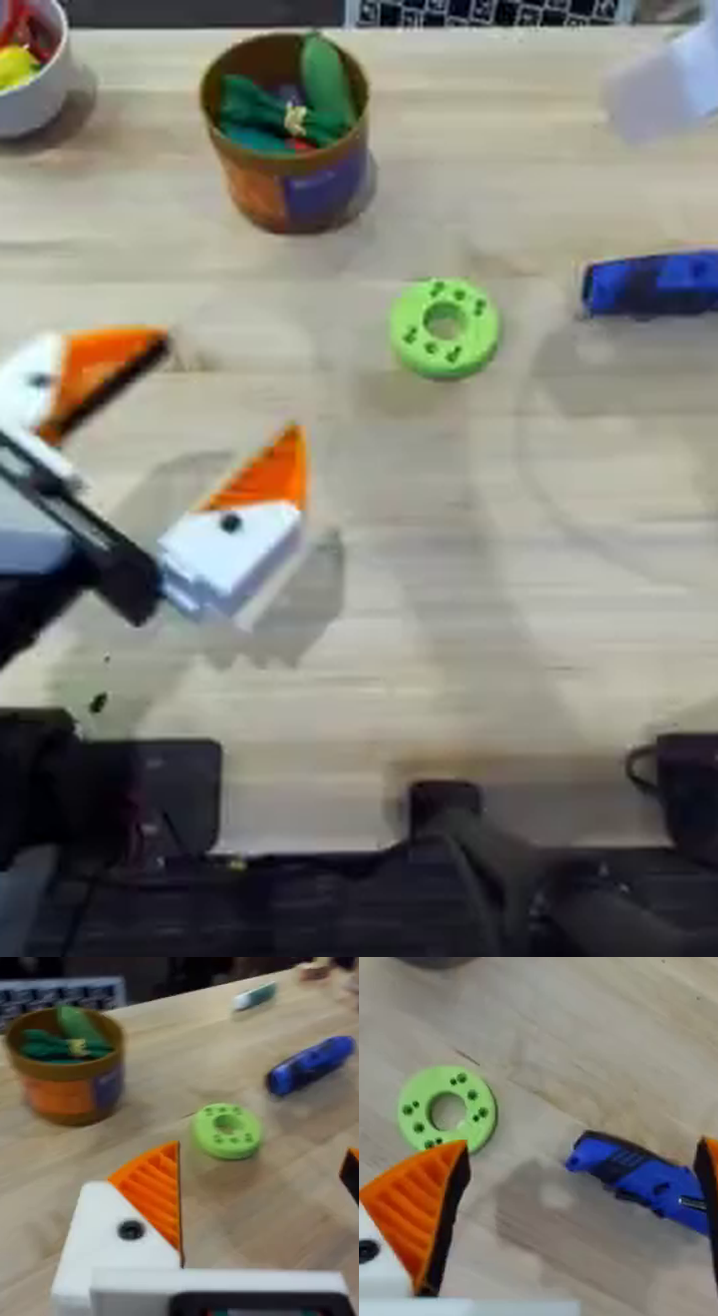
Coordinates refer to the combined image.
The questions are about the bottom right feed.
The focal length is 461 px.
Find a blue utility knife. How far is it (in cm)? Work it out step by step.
Position in the image: (635, 1179)
Edge pixels: (634, 1202), (655, 1155)
Apparent size = √((655 − 634)² + (1202 − 1155)²) = 51 px
Physical size ≈ 4.8 cm
Distance = focal length × physical size ÷ apparent size = 461 × 4.8 ÷ 51 = 43.4 cm
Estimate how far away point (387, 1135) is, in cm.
44.1
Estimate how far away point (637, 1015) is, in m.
0.480
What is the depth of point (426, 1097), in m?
0.427
